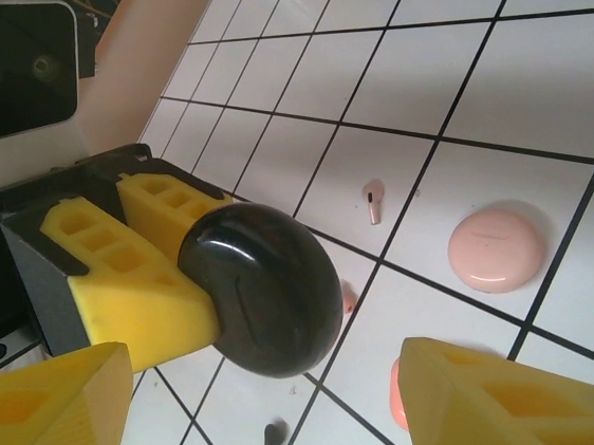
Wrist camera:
### Question for the scene: gripper goes 22 cm ahead in its facing direction — is the pale pink round charging case at (496, 246) still beyond it? (yes/no)
No

### Is the gripper currently to the right of the pale pink round charging case at (496, 246), so that it must move left? (yes/no)
No

